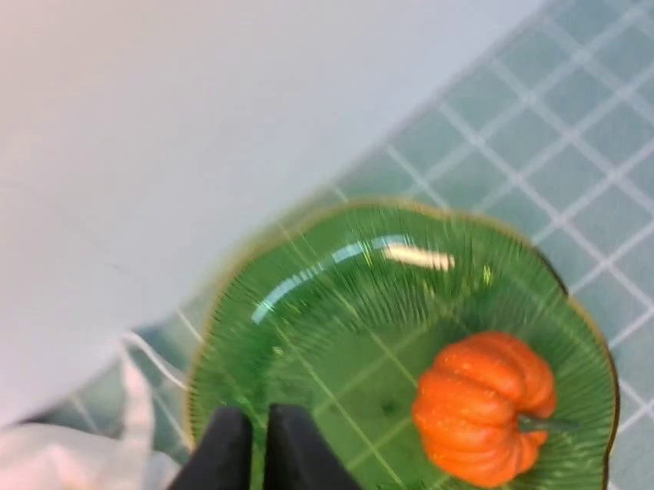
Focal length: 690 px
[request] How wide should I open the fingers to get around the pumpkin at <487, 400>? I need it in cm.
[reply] 7.5 cm.
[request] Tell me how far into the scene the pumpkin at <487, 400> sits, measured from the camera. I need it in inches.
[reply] 14.9 in.
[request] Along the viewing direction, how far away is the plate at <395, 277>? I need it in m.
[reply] 0.476 m.
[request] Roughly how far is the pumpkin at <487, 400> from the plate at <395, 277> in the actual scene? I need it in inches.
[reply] 4.8 in.
